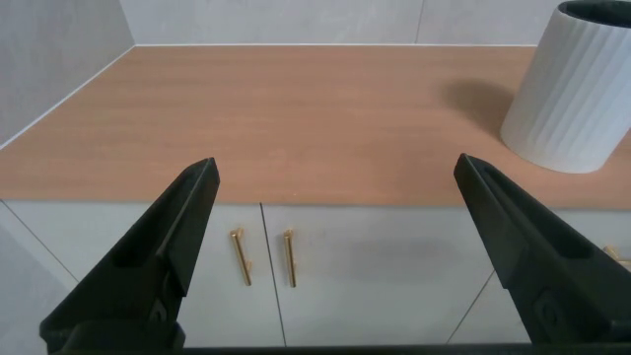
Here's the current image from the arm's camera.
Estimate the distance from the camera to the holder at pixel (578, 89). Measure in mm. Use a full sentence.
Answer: The z-distance from the camera to the holder at pixel (578, 89) is 400 mm.
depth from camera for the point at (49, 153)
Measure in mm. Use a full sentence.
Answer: The camera sees the point at (49, 153) at a depth of 513 mm.
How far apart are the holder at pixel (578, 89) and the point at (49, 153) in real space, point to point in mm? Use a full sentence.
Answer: The point at (49, 153) lies at a distance from the holder at pixel (578, 89) of about 770 mm.
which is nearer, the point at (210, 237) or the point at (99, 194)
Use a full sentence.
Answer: Of the point at (210, 237) and the point at (99, 194), the one in front from the camera's view is the point at (99, 194).
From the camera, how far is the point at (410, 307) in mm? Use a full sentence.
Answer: Along the camera's viewing axis, the point at (410, 307) is 687 mm out.
